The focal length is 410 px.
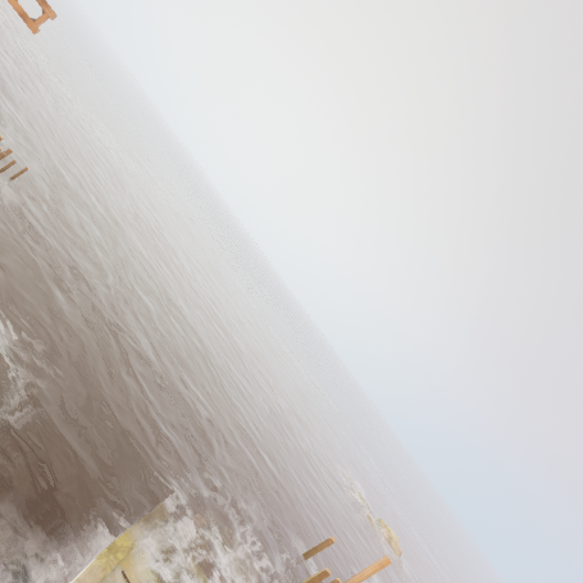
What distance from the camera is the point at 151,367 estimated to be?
2529 cm

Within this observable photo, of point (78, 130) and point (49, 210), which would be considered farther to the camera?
point (78, 130)

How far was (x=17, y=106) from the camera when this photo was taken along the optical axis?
35.9m

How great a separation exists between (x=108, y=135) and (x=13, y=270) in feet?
202

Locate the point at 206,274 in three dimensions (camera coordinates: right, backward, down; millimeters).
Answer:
(-14153, -67177, -2560)

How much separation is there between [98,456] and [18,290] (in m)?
8.52

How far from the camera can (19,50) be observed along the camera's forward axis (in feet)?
171

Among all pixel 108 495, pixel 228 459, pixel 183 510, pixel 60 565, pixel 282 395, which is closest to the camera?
pixel 60 565

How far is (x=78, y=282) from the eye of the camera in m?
24.0

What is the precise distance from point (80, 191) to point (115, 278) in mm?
11520

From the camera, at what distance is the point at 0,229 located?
20173 mm

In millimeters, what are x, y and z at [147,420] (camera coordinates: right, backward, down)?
(-7479, -20627, 6734)

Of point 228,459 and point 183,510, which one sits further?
point 228,459

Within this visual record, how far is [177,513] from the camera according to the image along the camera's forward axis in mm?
16879

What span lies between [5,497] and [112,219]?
32153 mm

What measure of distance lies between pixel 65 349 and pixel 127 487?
693 centimetres

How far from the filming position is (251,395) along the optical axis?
139 ft

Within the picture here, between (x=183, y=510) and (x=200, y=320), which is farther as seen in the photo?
(x=200, y=320)

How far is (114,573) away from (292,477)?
2680 centimetres

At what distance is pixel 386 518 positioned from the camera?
67.2m

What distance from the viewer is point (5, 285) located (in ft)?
57.6

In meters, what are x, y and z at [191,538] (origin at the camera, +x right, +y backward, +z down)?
(-4.17, -16.33, 10.24)

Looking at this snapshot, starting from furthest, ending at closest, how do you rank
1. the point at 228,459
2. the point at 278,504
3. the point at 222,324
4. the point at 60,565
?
the point at 222,324
the point at 278,504
the point at 228,459
the point at 60,565
